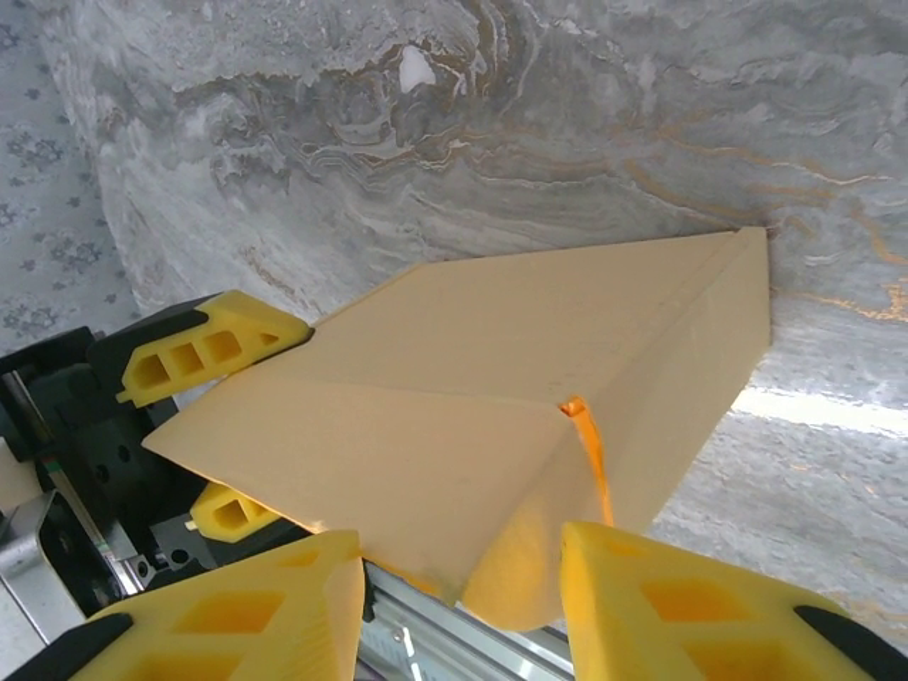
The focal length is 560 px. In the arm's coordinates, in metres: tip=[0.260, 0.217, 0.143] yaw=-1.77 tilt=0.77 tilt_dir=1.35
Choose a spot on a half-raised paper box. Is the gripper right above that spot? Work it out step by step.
Half-raised paper box: at (414, 429)
Spot straight below the gripper: (462, 550)
Offset right in the image ≈ -0.029 m
Offset up in the image ≈ 0.004 m
Image right, in the arm's axes = (cos(yaw), sin(yaw)) = (cos(-1.77), sin(-1.77)) = (-0.198, -0.980)
Image up, in the arm's axes = (-sin(yaw), cos(yaw)) = (0.980, -0.198)
Move = offset right × image right + offset up × image up = -0.029 × (-0.198, -0.980) + 0.004 × (0.980, -0.198) = (0.010, 0.028) m
New position = tip + move = (0.260, 0.217) + (0.010, 0.028) = (0.270, 0.245) m
Length of the move = √(0.010² + 0.028²) = 0.030 m
Lined up (within 0.02 m)? 0.030 ≥ 0.02, so no
